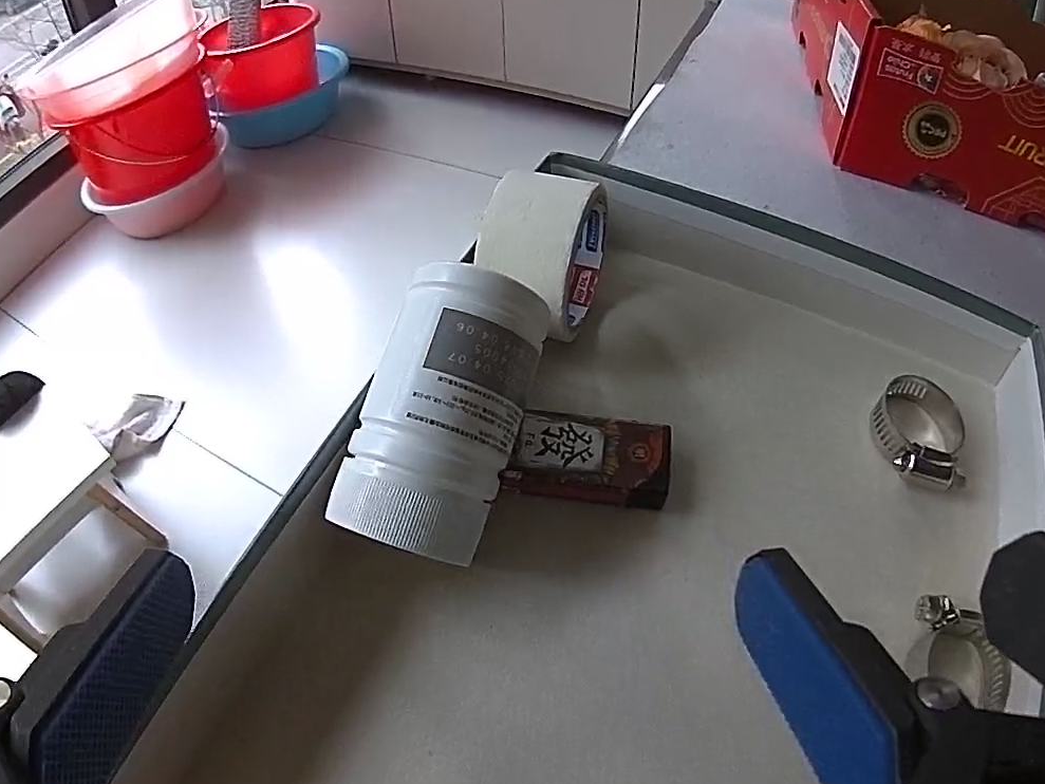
Operator: If this photo were turned upside down, which would then appear higher in it: the white bottle seen at (447, 395) or the white roll seen at (541, 228)?
Robot: the white bottle
Operator: To drag a selection box from the center of the white bottle seen at (447, 395) to the center of the white roll seen at (541, 228) in top-origin pixel coordinates, would the y displacement be positive or negative?
Robot: negative
